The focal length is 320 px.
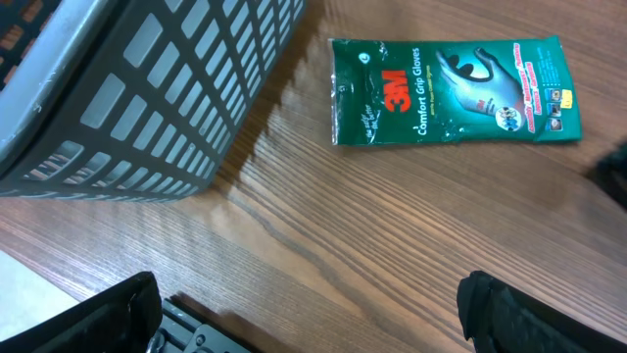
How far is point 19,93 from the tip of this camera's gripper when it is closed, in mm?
131

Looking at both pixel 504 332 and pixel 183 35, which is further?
pixel 183 35

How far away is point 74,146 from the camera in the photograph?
15.1 cm

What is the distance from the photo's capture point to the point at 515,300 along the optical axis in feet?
0.246

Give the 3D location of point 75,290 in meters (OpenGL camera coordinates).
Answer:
(-0.277, -0.131, -0.365)

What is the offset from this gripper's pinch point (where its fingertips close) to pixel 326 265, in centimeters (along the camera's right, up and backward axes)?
(1.5, -6.6, -26.7)

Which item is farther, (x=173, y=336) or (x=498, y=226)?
(x=498, y=226)

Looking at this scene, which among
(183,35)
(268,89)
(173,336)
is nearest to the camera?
(183,35)

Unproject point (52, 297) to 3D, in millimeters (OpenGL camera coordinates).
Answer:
(-304, -139, -365)

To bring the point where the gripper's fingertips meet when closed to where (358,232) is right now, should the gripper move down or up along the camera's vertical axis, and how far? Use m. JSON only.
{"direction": "down", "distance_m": 0.030}

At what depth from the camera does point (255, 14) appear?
265mm

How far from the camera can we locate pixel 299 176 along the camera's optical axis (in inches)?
15.12

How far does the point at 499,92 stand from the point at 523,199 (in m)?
0.129

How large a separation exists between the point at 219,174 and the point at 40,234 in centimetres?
22.7

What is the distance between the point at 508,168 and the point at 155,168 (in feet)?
1.244

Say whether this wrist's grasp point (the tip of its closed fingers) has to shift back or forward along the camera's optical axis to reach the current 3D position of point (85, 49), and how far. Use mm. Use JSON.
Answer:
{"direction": "forward", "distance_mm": 31}

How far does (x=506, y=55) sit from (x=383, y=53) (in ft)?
0.488

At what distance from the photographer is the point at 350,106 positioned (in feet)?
1.259

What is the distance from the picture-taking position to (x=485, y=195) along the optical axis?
0.372 metres

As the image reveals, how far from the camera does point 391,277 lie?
1.169ft

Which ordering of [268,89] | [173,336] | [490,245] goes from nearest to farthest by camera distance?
1. [173,336]
2. [490,245]
3. [268,89]

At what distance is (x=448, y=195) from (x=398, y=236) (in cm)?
7.7

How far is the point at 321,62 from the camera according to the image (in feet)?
1.364

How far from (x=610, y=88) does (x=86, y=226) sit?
67.0 cm

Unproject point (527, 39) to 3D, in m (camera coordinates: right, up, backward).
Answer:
(0.269, 0.174, -0.397)

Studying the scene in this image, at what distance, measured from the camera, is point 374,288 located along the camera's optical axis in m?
0.355

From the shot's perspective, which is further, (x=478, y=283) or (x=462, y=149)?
(x=462, y=149)
